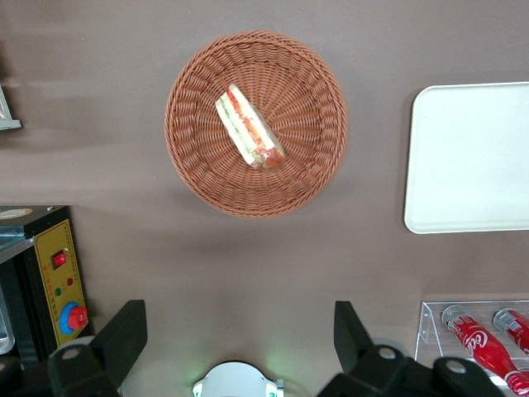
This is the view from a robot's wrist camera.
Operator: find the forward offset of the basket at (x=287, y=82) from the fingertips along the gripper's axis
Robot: Approximately 40.3 cm.
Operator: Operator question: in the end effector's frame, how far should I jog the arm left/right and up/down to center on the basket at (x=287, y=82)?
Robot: Right: 4.8 cm, up: 18.8 cm.
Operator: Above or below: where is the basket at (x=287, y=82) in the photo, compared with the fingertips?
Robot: Above.
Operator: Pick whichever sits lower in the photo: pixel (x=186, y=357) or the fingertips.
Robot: Pixel (x=186, y=357).
